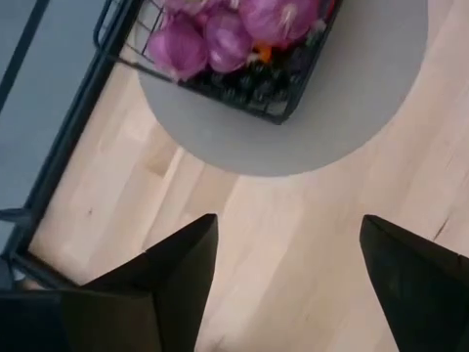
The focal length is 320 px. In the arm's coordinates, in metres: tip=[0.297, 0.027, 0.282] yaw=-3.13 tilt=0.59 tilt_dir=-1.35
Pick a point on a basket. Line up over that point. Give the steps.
Basket: at (261, 89)
Going straight down, the gripper lands at: (300, 247)
Error right in the image ~ -0.039 m
Error up in the image ~ 0.175 m
Image right, in the arm's axes = (cos(yaw), sin(yaw)) = (cos(-3.13), sin(-3.13)) = (-1.000, -0.012)
Image up, in the arm's axes = (-sin(yaw), cos(yaw)) = (0.012, -1.000)
Move = error right * image right + error up * image up = -0.039 * (-1.000, -0.012) + 0.175 * (0.012, -1.000) = (0.041, -0.175) m
New position = tip + move = (0.297, 0.027) + (0.041, -0.175) = (0.338, -0.148) m
Length of the move = sqrt(0.041**2 + (-0.175)**2) = 0.180 m
Lined up already (within 0.02 m)? 0.180 >= 0.02, so no
